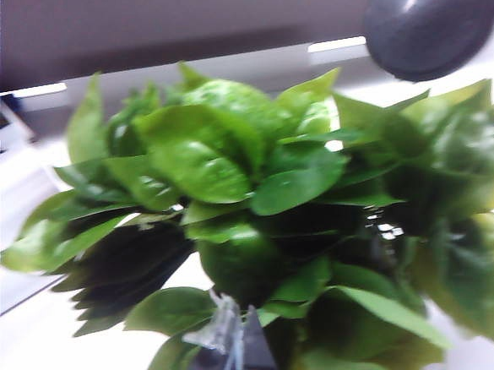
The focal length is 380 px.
the leaves at x=253, y=175 separation from fingertips = 12.0 centimetres.
